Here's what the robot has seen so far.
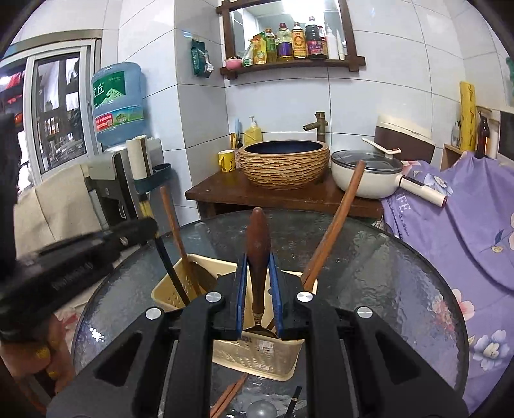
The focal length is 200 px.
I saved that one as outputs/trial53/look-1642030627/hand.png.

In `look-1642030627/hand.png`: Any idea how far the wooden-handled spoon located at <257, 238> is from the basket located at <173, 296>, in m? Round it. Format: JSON {"estimate_m": 0.13}
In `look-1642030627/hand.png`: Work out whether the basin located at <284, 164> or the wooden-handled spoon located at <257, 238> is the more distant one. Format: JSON {"estimate": "basin"}
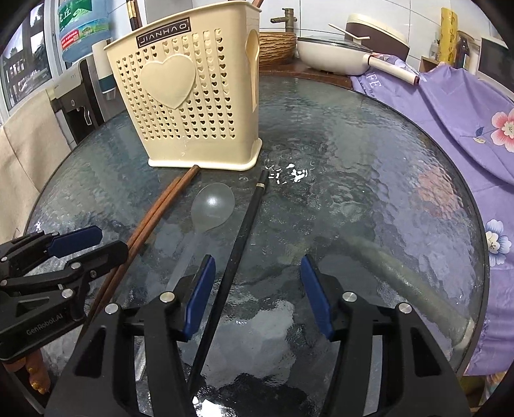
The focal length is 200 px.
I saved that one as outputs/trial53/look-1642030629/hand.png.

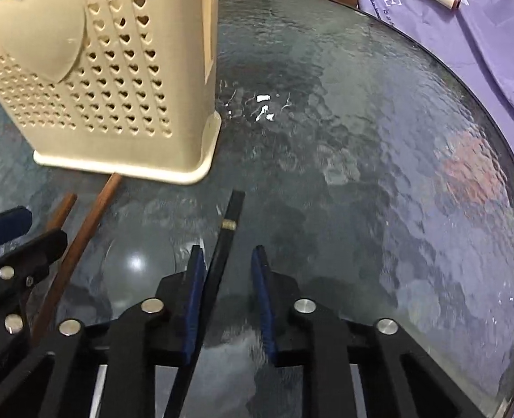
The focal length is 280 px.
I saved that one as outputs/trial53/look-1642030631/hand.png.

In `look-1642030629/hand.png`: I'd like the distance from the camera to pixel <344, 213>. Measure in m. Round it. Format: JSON {"estimate_m": 0.16}
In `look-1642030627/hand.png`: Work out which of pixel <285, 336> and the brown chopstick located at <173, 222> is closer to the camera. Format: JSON {"estimate": "pixel <285, 336>"}
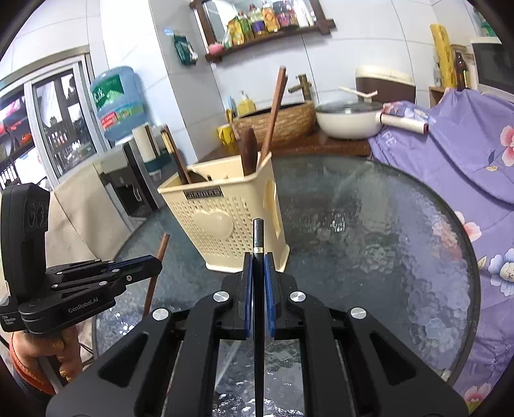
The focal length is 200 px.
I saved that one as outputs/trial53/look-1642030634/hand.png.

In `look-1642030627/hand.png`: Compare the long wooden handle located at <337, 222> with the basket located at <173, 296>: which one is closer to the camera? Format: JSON {"estimate": "long wooden handle"}
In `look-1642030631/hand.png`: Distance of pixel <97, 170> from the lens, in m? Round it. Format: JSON {"estimate_m": 0.15}
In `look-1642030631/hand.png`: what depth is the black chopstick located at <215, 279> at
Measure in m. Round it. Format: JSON {"estimate_m": 0.13}
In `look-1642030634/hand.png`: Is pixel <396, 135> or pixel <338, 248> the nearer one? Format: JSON {"estimate": "pixel <338, 248>"}
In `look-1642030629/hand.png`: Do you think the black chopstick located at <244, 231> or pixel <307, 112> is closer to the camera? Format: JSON {"estimate": "black chopstick located at <244, 231>"}
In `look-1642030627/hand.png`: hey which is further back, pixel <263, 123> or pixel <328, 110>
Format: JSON {"estimate": "pixel <263, 123>"}
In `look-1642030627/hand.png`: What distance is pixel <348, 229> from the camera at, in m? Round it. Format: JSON {"estimate_m": 0.49}
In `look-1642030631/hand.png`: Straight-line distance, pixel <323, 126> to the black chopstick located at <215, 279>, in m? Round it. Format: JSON {"estimate_m": 0.13}
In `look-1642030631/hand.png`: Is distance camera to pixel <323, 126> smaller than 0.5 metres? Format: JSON {"estimate": true}
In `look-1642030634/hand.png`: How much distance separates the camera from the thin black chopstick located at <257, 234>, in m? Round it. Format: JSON {"estimate_m": 0.13}
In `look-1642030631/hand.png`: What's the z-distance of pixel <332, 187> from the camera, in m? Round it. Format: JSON {"estimate_m": 0.16}
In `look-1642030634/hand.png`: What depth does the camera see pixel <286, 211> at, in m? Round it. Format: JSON {"estimate_m": 0.40}
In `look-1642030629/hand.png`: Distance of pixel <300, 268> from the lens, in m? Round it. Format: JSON {"estimate_m": 0.12}
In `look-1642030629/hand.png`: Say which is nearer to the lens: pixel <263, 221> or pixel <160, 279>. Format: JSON {"estimate": "pixel <160, 279>"}
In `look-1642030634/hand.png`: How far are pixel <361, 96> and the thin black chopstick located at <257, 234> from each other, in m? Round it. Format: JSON {"estimate_m": 0.76}
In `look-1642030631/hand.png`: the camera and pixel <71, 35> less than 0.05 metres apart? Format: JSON {"estimate": false}
